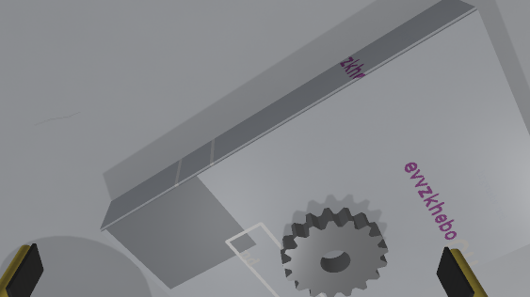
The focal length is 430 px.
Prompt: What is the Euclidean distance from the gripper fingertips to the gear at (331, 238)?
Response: Estimated at 3.8 inches.

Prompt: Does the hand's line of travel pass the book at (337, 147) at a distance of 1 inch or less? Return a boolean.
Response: false

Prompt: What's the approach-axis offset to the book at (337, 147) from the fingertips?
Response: Roughly 3.1 inches ahead of the tips.

